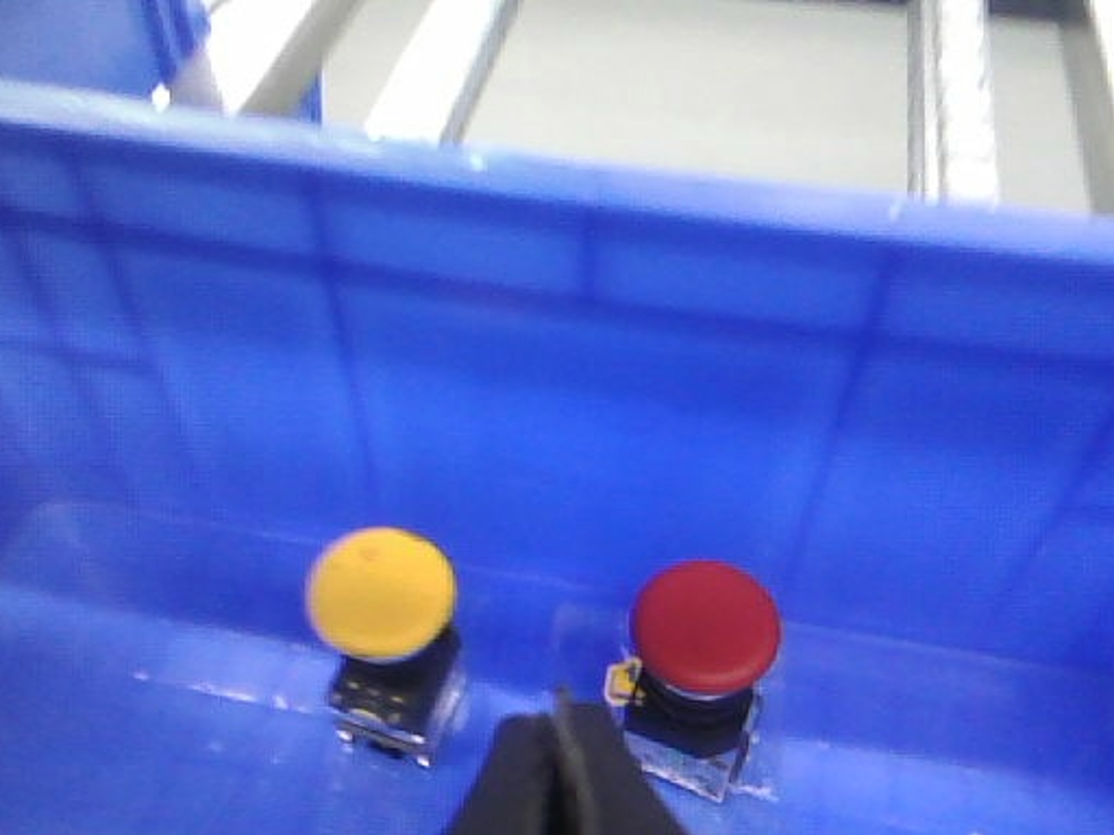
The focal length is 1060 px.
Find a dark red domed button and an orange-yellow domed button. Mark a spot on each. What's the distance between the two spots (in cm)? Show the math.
Dark red domed button: at (703, 620), depth ≈ 26.6 cm
Orange-yellow domed button: at (379, 588), depth ≈ 27.0 cm
Difference across the image ≈ 8.2 cm
Depth difference = 27.0 - 26.6 = 0.4 cm
Straight-line distance = sqrt(difference across the image^2 + depth difference^2) = sqrt(8.2^2 + 0.4^2) = 8.2 cm
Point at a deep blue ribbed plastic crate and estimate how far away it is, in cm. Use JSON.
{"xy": [166, 349], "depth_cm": 30.6}
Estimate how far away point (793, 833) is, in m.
0.30
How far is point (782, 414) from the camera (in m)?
0.28
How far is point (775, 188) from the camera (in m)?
0.24
